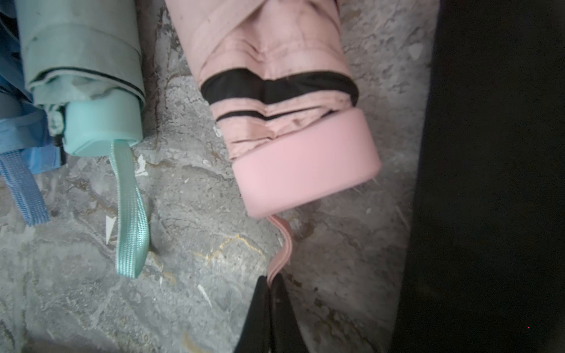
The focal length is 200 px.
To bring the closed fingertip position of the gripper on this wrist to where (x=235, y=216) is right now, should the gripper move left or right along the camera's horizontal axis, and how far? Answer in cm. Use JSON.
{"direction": "left", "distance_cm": 2.0}

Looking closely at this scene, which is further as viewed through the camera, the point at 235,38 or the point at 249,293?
the point at 249,293

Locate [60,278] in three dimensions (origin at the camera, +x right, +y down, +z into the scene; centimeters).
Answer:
(-17.0, 7.8, 15.8)

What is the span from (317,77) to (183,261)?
0.117 m

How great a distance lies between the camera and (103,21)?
9.6 cm

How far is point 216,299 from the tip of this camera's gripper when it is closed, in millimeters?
39

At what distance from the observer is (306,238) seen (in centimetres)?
9.6

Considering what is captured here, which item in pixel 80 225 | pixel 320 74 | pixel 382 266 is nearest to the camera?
pixel 320 74

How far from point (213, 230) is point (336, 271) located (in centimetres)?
6.8

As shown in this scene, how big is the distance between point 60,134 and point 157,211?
2.44 inches

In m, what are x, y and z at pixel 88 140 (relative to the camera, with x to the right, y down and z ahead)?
(-0.093, -0.016, 0.100)

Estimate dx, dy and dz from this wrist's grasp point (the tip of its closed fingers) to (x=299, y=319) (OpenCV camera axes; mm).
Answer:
(13, 16, 2)

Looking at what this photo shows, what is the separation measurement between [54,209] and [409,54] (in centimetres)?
25.7

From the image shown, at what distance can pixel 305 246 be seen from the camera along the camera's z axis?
0.314 ft

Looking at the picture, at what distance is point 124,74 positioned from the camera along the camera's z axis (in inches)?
4.03

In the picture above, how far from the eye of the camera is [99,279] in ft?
0.469

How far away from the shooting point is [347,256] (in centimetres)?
9.0

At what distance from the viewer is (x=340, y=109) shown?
6.5 centimetres

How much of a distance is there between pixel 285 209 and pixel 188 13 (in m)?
0.075

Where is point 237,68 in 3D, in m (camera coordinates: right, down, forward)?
(-0.012, -0.034, 0.069)

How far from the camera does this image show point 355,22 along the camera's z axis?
89 mm

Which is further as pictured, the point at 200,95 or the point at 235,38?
the point at 200,95

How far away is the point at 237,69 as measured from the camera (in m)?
0.069

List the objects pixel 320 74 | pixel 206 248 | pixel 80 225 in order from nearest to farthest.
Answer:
pixel 320 74, pixel 206 248, pixel 80 225

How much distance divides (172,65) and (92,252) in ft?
0.454

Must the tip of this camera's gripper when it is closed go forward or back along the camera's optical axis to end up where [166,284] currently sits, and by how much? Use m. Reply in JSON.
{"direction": "forward", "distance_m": 0.028}

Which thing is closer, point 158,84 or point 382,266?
point 382,266
